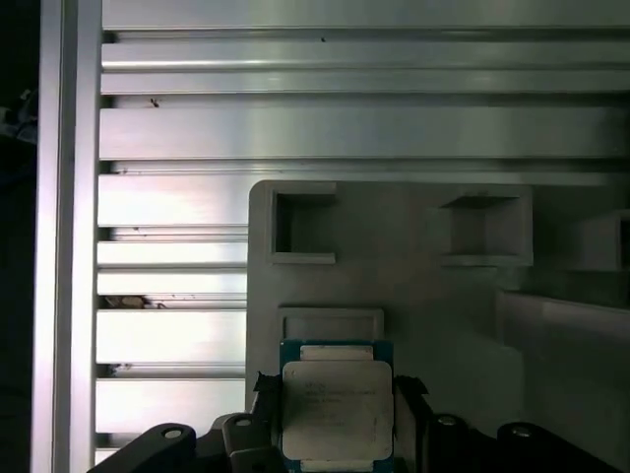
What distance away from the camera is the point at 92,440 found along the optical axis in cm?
22.3

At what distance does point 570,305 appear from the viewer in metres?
0.160

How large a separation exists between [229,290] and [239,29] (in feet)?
0.511

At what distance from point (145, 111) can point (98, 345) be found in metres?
0.140

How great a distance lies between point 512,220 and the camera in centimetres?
19.0

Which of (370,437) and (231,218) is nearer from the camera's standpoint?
(370,437)

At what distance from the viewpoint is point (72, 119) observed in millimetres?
232

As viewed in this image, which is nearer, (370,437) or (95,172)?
(370,437)

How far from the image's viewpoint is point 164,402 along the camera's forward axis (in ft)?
0.736

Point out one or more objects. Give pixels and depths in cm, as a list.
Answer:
- grey fixture (413, 287): 22.0 cm

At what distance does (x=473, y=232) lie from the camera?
0.723 feet

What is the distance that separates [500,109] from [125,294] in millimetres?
247

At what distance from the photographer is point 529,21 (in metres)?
0.232

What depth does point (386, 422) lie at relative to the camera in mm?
149

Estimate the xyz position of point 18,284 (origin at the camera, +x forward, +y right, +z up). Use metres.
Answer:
(1.033, -0.791, -0.113)

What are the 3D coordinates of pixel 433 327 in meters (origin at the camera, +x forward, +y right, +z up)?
(0.219, 0.068, -0.048)

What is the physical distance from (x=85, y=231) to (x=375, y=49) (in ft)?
0.669
